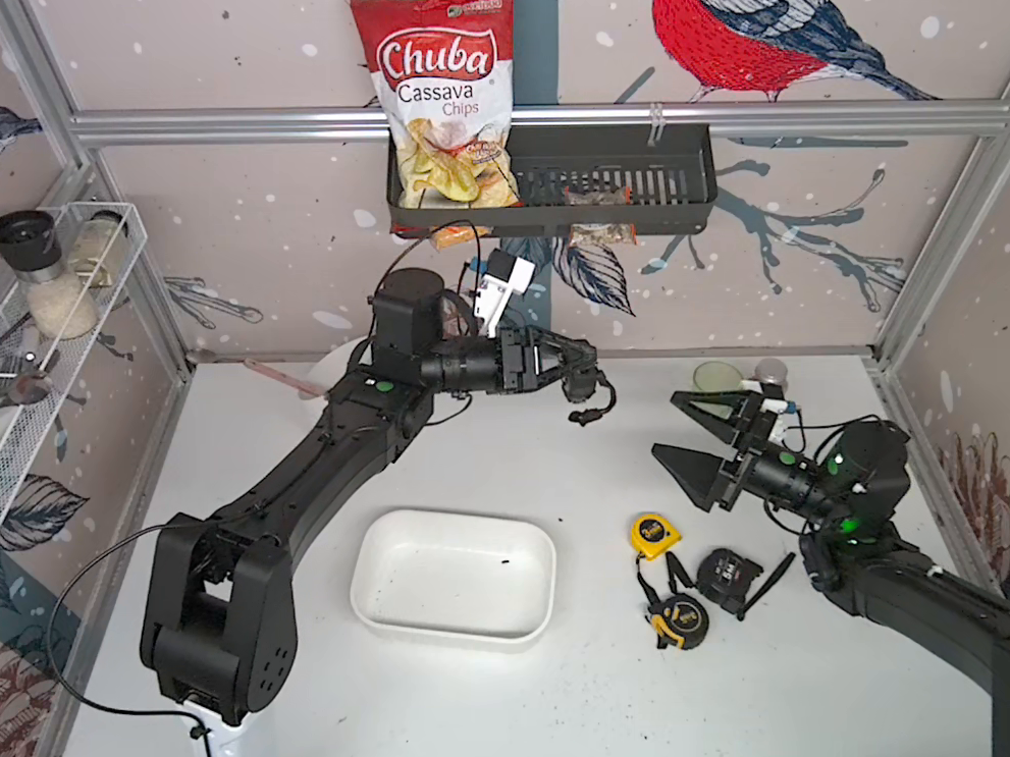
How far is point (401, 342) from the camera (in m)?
0.683
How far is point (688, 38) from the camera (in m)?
0.910
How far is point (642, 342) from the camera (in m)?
1.259
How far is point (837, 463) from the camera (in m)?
0.668
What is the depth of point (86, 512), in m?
1.012
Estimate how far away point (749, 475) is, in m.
0.731
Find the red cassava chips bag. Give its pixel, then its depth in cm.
(444, 57), 82.9 cm
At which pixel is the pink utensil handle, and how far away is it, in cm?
(271, 372), 102.4 cm
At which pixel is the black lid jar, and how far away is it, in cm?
(60, 308), 79.2 cm
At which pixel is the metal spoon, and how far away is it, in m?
(24, 387), 0.719 m
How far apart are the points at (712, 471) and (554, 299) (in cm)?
50.5
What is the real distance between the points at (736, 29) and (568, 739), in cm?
87.2
